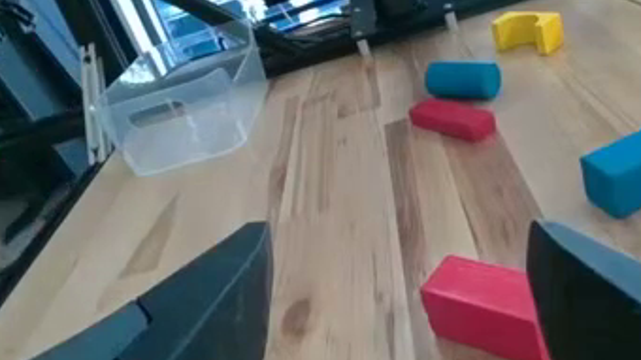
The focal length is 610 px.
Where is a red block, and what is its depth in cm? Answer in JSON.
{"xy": [477, 300], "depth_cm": 28.0}
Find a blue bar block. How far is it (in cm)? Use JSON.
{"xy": [636, 170], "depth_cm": 33.1}
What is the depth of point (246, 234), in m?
0.100
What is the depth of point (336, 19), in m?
0.792
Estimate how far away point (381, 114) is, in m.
0.562
